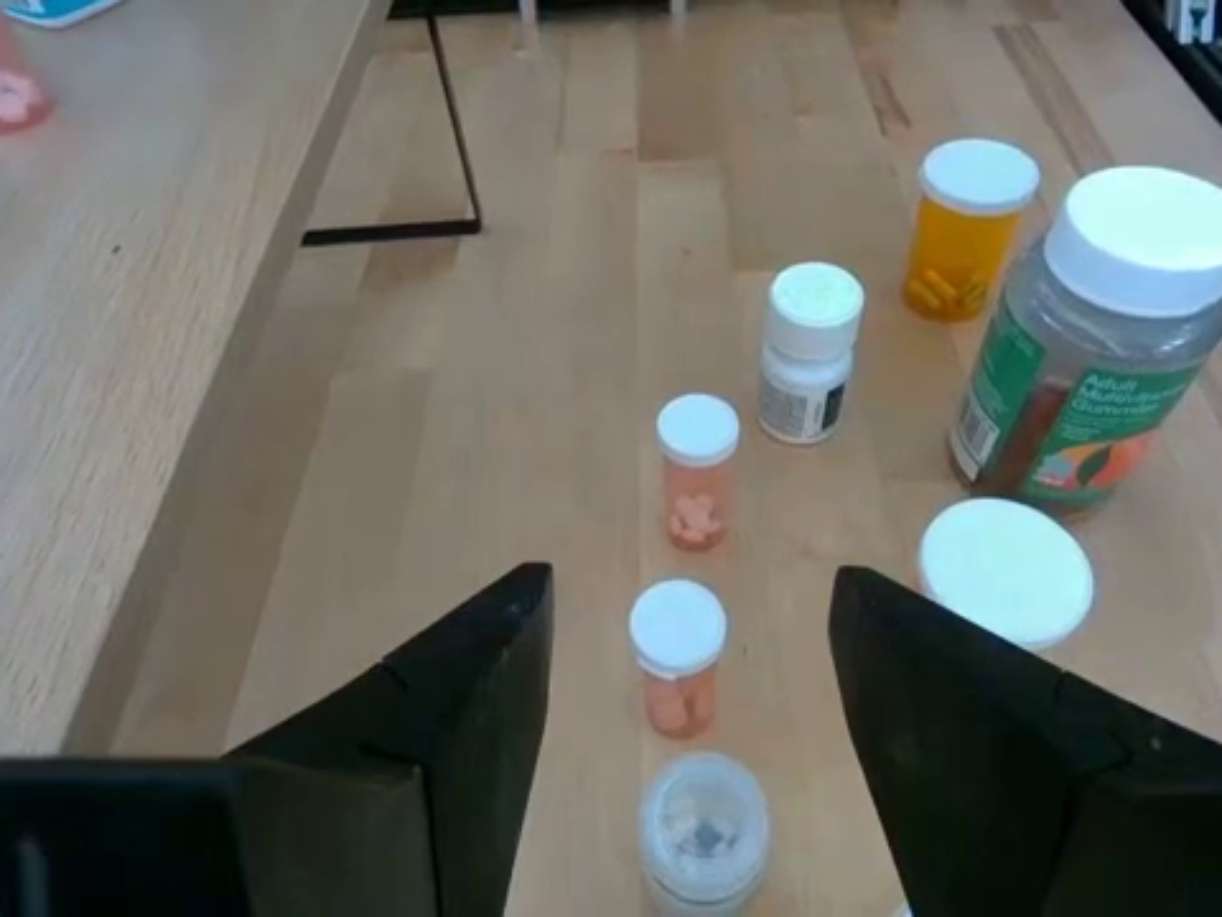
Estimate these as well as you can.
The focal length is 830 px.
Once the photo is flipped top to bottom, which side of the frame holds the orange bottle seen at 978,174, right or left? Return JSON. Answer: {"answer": "right"}
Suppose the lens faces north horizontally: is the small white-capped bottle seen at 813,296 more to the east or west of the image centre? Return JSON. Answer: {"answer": "east"}
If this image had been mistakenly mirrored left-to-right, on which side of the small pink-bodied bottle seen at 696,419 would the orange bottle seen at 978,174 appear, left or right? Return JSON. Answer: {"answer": "left"}
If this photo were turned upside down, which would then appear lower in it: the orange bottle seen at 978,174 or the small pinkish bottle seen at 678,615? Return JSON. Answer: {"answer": "the orange bottle"}
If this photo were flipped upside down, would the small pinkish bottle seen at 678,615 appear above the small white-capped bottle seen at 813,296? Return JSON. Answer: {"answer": "yes"}
